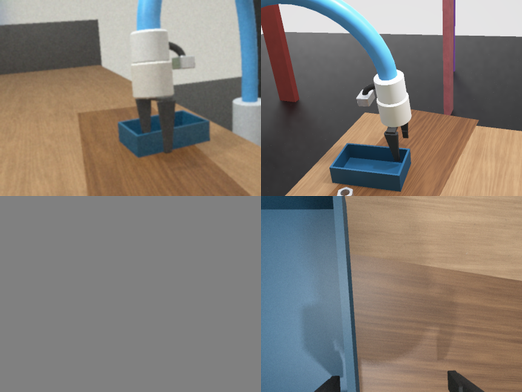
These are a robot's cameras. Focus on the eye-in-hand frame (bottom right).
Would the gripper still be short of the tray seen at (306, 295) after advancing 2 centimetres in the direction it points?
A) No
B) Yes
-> A
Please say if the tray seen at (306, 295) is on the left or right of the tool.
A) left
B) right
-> A
